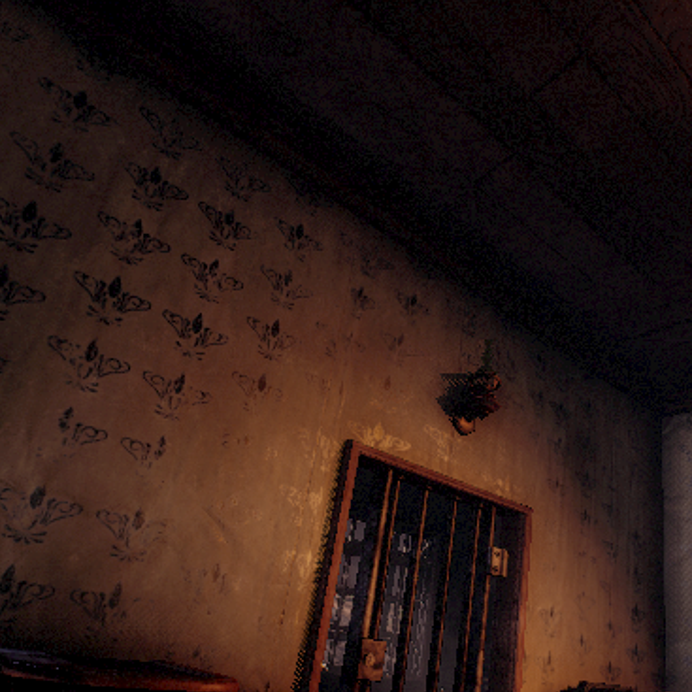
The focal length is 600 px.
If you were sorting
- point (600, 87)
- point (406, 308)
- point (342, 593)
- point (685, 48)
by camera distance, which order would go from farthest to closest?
point (342, 593) → point (406, 308) → point (600, 87) → point (685, 48)

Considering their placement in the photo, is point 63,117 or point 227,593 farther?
point 63,117

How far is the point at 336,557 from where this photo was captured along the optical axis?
10.5 ft

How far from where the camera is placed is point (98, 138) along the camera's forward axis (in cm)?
329

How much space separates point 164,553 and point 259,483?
563mm

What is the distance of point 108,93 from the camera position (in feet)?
11.1

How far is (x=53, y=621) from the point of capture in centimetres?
252

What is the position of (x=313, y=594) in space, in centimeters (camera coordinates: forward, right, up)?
(314, -17, -133)

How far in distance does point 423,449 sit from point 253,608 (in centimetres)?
146

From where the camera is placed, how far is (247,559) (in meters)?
3.01

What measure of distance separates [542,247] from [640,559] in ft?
9.79

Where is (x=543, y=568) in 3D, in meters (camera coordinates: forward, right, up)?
(4.20, 1.48, -1.67)

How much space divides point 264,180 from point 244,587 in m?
2.28

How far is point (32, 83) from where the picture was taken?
10.5 feet

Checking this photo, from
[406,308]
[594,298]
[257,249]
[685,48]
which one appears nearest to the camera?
[685,48]

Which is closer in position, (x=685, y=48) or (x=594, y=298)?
(x=685, y=48)

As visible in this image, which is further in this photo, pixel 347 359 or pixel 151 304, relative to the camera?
pixel 347 359

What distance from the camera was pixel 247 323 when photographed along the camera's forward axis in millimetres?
3427

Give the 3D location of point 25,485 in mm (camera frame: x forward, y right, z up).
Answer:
(2626, -1265, -579)

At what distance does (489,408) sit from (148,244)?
7.31ft

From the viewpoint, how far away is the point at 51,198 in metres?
3.06

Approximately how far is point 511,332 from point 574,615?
2.28 m

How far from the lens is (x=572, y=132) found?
3.41 metres
